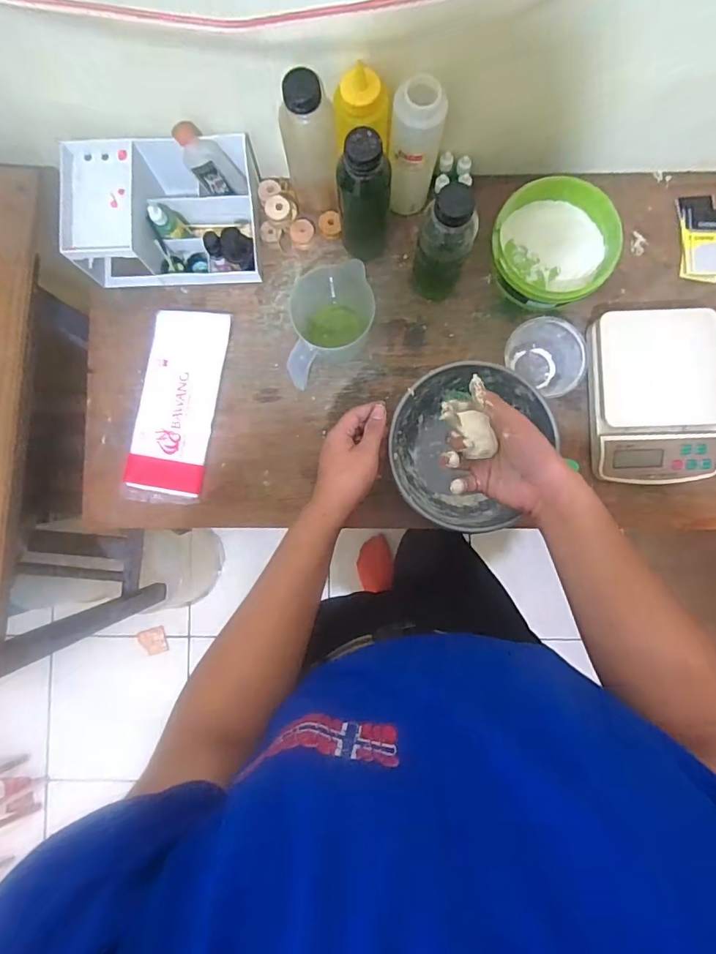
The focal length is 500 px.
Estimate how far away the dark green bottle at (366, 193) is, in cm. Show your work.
Edge pixels: (363, 126), (363, 261)
Real span ~ 16.4 cm
Span in the image = 261 - 126 = 135 px
Distance = focal length * real span / span in the image = 500 * 16.4 / 135 = 60.7 cm
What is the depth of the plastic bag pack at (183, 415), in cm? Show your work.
Edge pixels: (194, 311), (160, 493)
Real span ~ 25.8 cm
Span in the image = sqrt((194 - 160)**2 + (493 - 311)**2) = 185 px
Distance = focal length * real span / span in the image = 500 * 25.8 / 185 = 69.7 cm
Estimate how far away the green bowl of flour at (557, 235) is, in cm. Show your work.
Edge pixels: (555, 175), (555, 308)
Real span ~ 17.9 cm
Span in the image = 308 - 175 = 133 px
Distance = focal length * real span / span in the image = 500 * 17.9 / 133 = 67.3 cm
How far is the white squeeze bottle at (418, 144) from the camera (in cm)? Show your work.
Edge pixels: (425, 73), (404, 215)
Real span ~ 17.4 cm
Span in the image = sqrt((425 - 404)**2 + (215 - 73)**2) = 144 px
Distance = focal length * real span / span in the image = 500 * 17.4 / 144 = 60.4 cm
